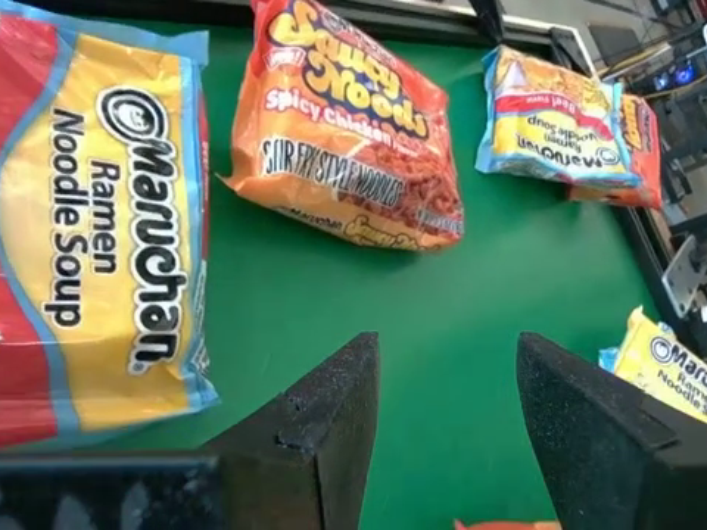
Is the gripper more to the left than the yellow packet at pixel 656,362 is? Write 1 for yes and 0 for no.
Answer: 1
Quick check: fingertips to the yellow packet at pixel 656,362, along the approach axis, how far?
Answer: 20.9 cm
